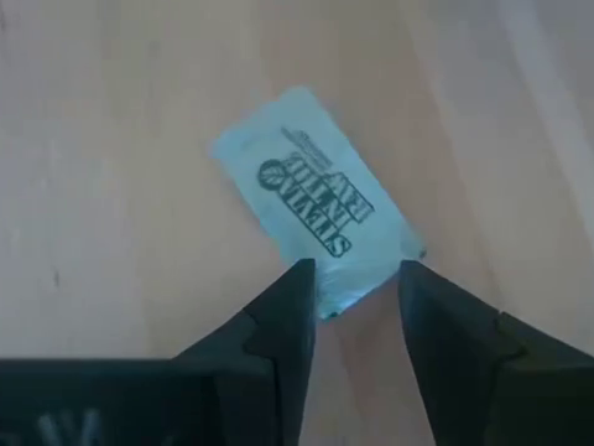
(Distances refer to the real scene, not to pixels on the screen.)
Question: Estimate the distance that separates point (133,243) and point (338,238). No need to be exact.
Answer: My estimate is 0.06 metres.

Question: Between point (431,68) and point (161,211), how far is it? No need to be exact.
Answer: Around 0.09 metres, point to point.

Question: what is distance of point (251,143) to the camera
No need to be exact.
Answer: I'd say 0.12 metres.

